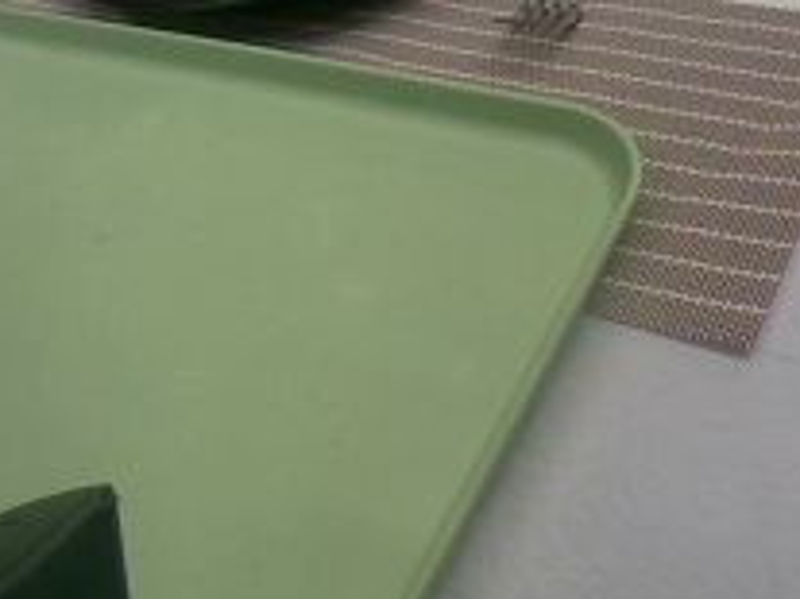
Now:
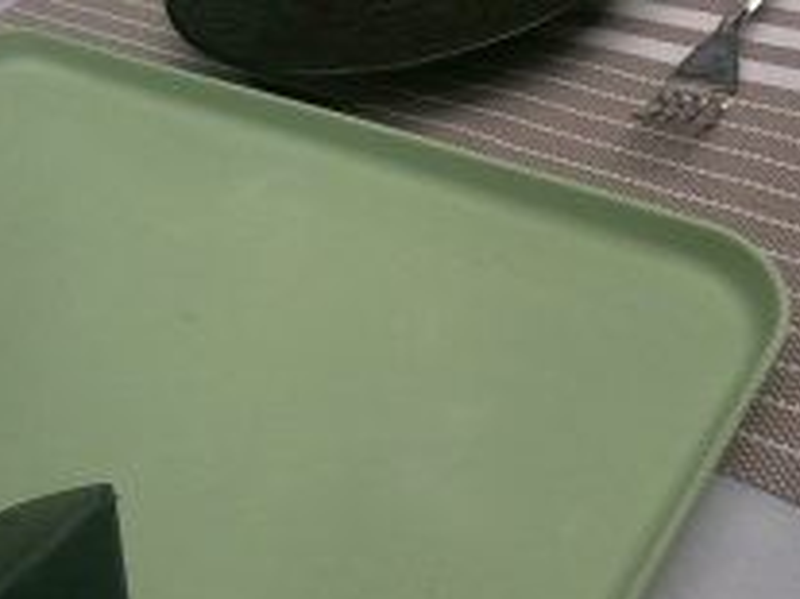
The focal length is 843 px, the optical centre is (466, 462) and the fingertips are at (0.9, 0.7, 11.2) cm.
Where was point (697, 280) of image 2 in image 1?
[561, 156]
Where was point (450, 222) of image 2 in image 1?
[338, 130]
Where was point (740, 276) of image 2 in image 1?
[599, 147]
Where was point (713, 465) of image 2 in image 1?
[578, 302]
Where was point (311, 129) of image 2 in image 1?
[203, 61]
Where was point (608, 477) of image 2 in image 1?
[490, 328]
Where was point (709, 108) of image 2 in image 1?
[570, 12]
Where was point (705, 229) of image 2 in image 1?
[567, 110]
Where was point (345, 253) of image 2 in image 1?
[244, 166]
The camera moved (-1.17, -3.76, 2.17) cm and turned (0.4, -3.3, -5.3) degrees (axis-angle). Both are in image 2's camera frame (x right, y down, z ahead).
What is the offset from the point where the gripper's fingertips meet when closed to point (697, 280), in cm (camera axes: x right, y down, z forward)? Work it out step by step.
In image 1: (561, 156)
Lens distortion: small
With the camera's turn undone = (561, 156) rotated by (-0.4, 3.3, 5.3) degrees = (638, 172)
Shift in y = 172 - 280 = -108 px
Pixels from centre = 172 - 462 = -290 px
Depth = (focal length * move down - pixels from centre * move ahead) / shift = (843 * (-3.76) - (-290) * 2.17) / (-108) = (-3169.68 - (-629.3)) / (-108) = -2540.38 / (-108) = 23.5 cm
Right of the camera = (x - centre x) * depth / focal length = (697 - 466) * 23.5 / 843 = 6.4 cm
Down from the camera = (y - centre y) * depth / focal length = (280 - 462) * 23.5 / 843 = -5.1 cm
From the fingertips = (right, down, depth) - fingertips = (6.4, -5.1, 23.5) - (0.9, 0.7, 11.2) = (5.5, -5.8, 12.3) cm
Would the fingertips close on that exact spot? no
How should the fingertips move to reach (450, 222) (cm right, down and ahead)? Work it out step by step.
In image 1: (338, 130)
Lens distortion: small
With the camera's turn undone = (338, 130) rotated by (-0.4, 3.3, 5.3) degrees = (418, 131)
Shift in y = 131 - 222 = -91 px
Pixels from centre = 131 - 462 = -331 px
Depth = (focal length * move down - pixels from centre * move ahead) / shift = (843 * (-3.76) - (-331) * 2.17) / (-91) = (-3169.68 - (-718.27)) / (-91) = -2451.41 / (-91) = 26.9 cm
Right of the camera = (x - centre x) * depth / focal length = (450 - 466) * 26.9 / 843 = -0.5 cm
Down from the camera = (y - centre y) * depth / focal length = (222 - 462) * 26.9 / 843 = -7.7 cm
From the fingertips = (right, down, depth) - fingertips = (-0.5, -7.7, 26.9) - (0.9, 0.7, 11.2) = (-1.4, -8.4, 15.7) cm
Would the fingertips close on that exact spot? no
